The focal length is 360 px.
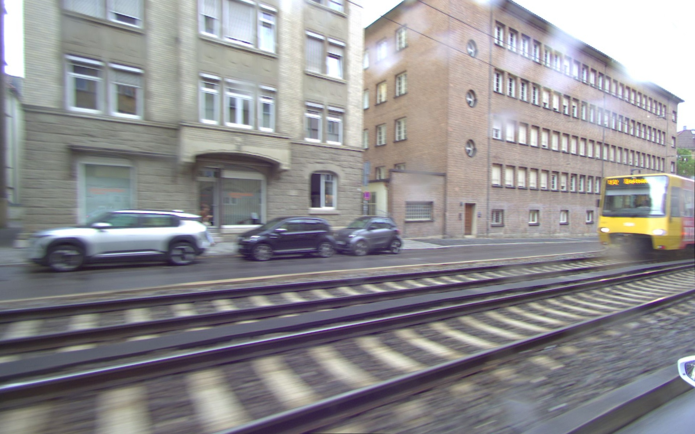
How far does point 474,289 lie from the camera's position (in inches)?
278

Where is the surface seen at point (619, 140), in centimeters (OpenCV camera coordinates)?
(2989, -845, 3953)

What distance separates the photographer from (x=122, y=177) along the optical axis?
14096mm

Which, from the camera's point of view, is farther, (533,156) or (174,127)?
(533,156)

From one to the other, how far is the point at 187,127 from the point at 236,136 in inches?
76.1

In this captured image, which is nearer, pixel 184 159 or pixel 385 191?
pixel 184 159

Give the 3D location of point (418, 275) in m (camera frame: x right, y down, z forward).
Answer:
(1.78, 1.40, 9.29)

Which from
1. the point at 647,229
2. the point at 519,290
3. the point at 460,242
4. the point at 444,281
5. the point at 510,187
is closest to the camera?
the point at 519,290

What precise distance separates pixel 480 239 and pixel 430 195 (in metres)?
4.28

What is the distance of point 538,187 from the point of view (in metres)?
30.1

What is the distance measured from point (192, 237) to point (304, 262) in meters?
3.39

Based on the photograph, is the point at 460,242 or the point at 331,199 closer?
the point at 331,199

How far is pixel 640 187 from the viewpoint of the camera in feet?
50.6

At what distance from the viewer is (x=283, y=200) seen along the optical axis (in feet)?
56.6

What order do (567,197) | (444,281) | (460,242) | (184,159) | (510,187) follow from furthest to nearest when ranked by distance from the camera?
1. (567,197)
2. (510,187)
3. (460,242)
4. (184,159)
5. (444,281)

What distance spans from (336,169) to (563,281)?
12.4 metres

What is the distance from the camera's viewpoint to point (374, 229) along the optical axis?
1441 cm

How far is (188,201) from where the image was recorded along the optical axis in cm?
1488

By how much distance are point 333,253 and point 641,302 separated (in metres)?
9.61

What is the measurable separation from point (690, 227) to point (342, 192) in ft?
53.4

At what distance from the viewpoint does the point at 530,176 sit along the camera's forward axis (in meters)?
29.9

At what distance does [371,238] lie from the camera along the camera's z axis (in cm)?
1447

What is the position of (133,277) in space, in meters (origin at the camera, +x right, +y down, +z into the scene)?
(-5.90, 1.52, 9.70)
